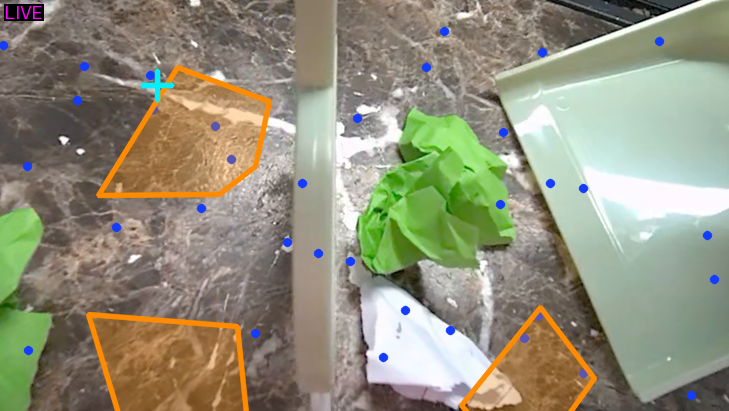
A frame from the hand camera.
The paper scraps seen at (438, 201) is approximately 50 mm in width.
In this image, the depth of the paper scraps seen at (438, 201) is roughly 208 mm.
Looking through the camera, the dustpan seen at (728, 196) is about 238 mm away.
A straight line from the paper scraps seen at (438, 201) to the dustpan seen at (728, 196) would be 127 mm long.
